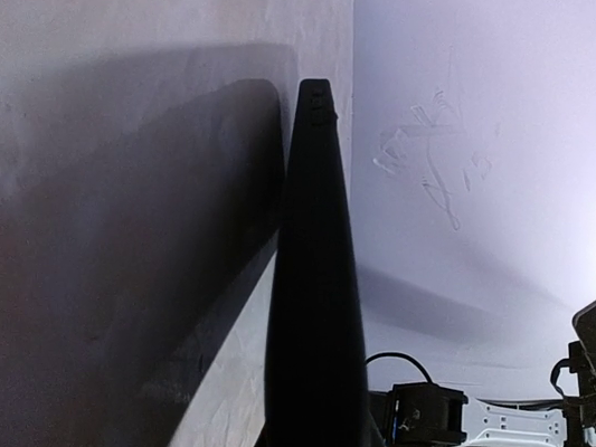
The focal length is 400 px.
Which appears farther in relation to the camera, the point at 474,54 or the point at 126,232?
the point at 474,54

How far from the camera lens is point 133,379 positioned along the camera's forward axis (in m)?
0.070

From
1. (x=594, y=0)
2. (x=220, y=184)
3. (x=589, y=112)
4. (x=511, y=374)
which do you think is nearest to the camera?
(x=220, y=184)

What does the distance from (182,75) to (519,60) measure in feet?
1.506

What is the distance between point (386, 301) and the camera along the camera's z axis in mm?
600

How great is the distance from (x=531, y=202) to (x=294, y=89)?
44.0cm

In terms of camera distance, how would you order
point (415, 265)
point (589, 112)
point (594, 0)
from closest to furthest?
point (594, 0)
point (589, 112)
point (415, 265)

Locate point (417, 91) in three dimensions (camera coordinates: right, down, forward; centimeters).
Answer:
(14.5, -16.1, 44.7)

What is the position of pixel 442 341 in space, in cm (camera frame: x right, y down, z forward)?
(24.0, 19.8, 61.2)

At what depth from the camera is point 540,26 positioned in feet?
1.206

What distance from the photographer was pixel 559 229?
476 mm

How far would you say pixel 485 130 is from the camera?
0.447 m

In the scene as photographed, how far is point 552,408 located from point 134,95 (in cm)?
58.5

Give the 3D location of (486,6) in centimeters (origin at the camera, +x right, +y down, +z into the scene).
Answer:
(21.9, -25.5, 37.6)

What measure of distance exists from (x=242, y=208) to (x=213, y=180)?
2.5 cm

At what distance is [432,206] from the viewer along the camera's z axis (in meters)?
0.512

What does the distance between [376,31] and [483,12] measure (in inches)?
5.22

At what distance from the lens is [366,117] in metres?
0.477

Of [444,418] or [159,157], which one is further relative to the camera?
[444,418]

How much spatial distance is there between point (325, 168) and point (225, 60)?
40mm

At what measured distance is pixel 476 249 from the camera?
0.524 metres

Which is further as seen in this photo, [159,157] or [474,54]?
[474,54]

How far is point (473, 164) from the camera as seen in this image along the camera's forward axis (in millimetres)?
472
